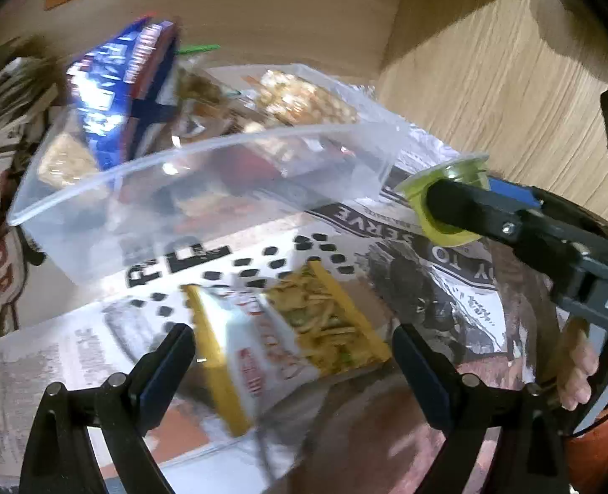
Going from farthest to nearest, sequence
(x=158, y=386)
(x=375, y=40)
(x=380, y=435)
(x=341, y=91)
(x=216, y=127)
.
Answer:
(x=375, y=40)
(x=341, y=91)
(x=216, y=127)
(x=380, y=435)
(x=158, y=386)

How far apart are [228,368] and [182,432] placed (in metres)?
0.043

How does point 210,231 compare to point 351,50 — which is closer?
point 210,231

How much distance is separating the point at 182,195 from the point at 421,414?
0.561ft

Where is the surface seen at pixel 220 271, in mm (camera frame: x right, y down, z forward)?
(-49, 14, 145)

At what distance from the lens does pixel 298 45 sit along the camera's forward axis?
0.294m

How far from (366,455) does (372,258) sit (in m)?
0.121

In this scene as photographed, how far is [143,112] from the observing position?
0.306 ft

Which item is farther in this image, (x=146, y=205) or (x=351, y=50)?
(x=351, y=50)

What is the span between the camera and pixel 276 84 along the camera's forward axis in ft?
0.476

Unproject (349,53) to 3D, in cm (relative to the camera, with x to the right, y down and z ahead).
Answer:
(7.9, -32.3, 33.4)

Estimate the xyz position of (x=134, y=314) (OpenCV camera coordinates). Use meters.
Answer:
(-0.092, 0.036, 0.115)

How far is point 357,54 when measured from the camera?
1.120ft

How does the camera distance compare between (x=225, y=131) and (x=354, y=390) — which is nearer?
(x=354, y=390)

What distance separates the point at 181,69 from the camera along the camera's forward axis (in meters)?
0.141

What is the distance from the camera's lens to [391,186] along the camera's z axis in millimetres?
239

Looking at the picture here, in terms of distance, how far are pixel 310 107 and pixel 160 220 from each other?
11.1 centimetres

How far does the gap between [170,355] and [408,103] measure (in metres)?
0.462

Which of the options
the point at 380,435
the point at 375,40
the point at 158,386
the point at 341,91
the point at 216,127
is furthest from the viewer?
the point at 375,40

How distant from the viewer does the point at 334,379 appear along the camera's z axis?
11.3 centimetres

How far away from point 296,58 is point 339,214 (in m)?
0.285

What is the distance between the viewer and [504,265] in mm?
177

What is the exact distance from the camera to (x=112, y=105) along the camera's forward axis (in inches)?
3.25
